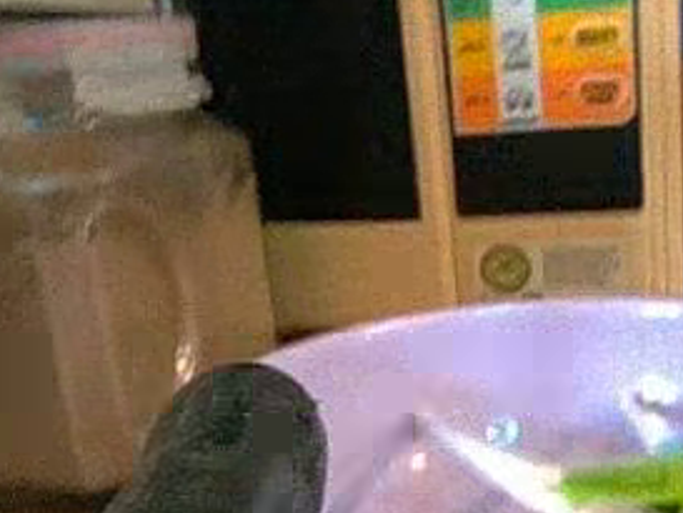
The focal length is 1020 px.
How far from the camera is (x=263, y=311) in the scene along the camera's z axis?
36.2cm

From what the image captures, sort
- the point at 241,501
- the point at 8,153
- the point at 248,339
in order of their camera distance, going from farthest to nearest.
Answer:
1. the point at 248,339
2. the point at 8,153
3. the point at 241,501

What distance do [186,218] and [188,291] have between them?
0.073 ft

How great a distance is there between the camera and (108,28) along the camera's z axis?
31.1 cm

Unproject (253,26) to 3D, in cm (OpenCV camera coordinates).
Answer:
(-3.2, -8.6, 40.0)

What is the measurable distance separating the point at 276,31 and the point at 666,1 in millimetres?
144

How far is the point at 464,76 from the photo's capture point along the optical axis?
0.371 m

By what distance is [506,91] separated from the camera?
14.40 inches

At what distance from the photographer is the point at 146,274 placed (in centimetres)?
30.9

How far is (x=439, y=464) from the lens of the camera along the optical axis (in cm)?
24.9

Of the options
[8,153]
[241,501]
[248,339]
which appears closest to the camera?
[241,501]

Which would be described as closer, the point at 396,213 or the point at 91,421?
the point at 91,421

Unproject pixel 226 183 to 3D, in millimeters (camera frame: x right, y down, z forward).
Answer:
(-36, -23, 341)

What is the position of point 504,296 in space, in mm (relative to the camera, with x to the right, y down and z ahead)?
(62, 15, 380)

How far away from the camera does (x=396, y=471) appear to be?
250 millimetres

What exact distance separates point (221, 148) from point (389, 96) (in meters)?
0.075

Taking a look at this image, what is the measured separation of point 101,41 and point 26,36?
2.1 cm

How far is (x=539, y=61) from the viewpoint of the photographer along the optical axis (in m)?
0.360

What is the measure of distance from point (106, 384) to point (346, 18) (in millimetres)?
165

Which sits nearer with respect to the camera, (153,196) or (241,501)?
(241,501)

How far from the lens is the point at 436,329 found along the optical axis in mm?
271

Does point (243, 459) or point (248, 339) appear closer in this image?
point (243, 459)
